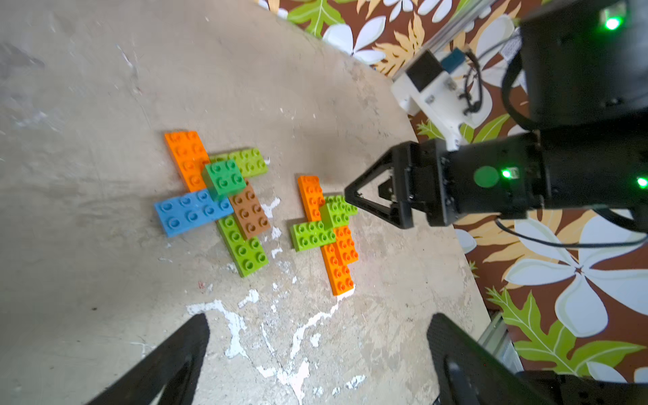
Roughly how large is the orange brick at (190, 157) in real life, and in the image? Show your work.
True size ≈ 6.3 cm
Opposite edges: (179, 132), (204, 188)
Size in pixels = √((204 - 179)² + (188 - 132)²) = 61 px
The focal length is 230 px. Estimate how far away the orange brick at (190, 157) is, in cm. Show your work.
Depth = focal length × true size / size in pixels = 230 × 6.3 / 61 = 23.8 cm
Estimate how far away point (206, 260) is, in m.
0.230
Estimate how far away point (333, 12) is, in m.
0.543
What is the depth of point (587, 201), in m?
0.143
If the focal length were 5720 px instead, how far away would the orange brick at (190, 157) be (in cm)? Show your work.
Depth = focal length × true size / size in pixels = 5720 × 6.3 / 61 = 590.8 cm
